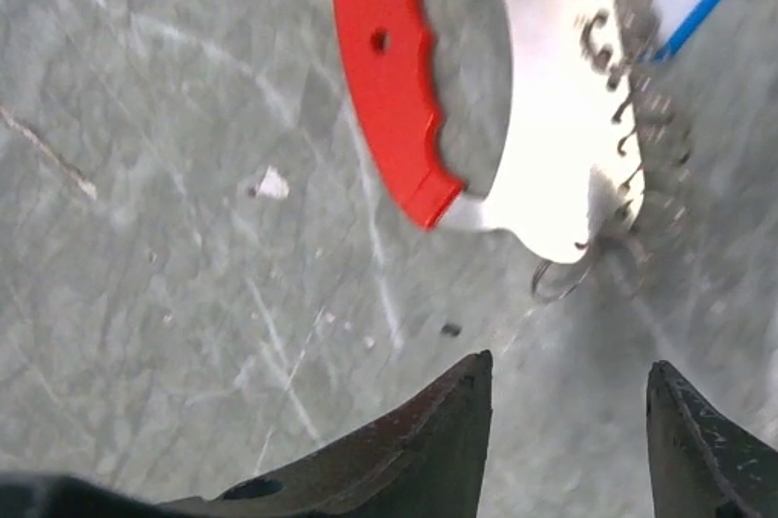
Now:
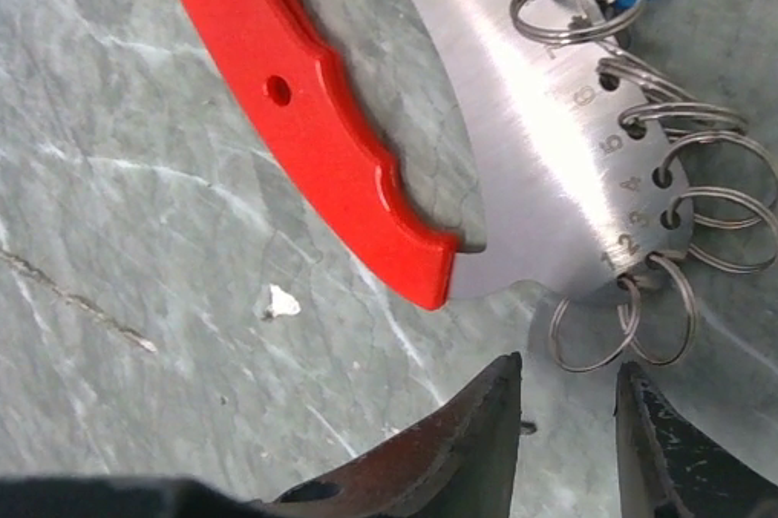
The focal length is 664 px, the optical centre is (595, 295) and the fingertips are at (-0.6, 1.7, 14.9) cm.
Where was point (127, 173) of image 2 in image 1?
[169, 39]
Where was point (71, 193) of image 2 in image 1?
[88, 34]
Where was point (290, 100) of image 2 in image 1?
[384, 49]
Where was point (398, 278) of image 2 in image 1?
[407, 199]
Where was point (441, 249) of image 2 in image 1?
[452, 188]
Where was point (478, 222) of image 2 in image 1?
[481, 174]
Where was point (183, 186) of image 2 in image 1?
[224, 66]
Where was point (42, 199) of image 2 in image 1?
[45, 28]
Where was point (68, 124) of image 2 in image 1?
out of view
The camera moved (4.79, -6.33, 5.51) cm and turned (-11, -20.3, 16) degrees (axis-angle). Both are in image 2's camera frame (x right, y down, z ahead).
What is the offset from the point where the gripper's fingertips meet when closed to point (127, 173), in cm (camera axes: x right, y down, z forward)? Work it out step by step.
Match in image 1: (169, 39)
Lens distortion: small
With the camera's turn undone = (169, 39) rotated by (11, 20.3, -16) degrees = (366, 27)
Parallax in x = 366 - 127 = 239 px
Pixels from centre = 366 - 595 = -229 px
Depth = (focal length × move right - pixels from centre × move ahead) / parallax = (664 × 4.79 - (-229) × 5.51) / 239 = (3180.56 - (-1261.79)) / 239 = 4442.35 / 239 = 18.6 cm
Right of the camera ≈ -13.3 cm
Down from the camera ≈ -3.4 cm
Offset = (right, down, depth) - fingertips = (-13.3, -3.4, 18.6) - (-0.6, 1.7, 14.9) = (-12.7, -5.1, 3.7) cm
Would the fingertips close on that exact spot? no
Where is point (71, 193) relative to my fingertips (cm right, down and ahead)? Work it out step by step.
Match in image 1: (88, 34)
Lens distortion: small
With the camera's turn undone = (88, 34) rotated by (11, 20.3, -16) degrees = (310, 49)
Parallax in x = 310 - 71 = 239 px
Pixels from centre = 310 - 595 = -285 px
Depth = (focal length × move right - pixels from centre × move ahead) / parallax = (664 × 4.79 - (-285) × 5.51) / 239 = (3180.56 - (-1570.35)) / 239 = 4750.91 / 239 = 19.9 cm
Right of the camera ≈ -16.0 cm
Down from the camera ≈ -3.1 cm
Offset = (right, down, depth) - fingertips = (-16.0, -3.1, 19.9) - (-0.6, 1.7, 14.9) = (-15.4, -4.8, 5.0) cm
Would the fingertips close on that exact spot? no
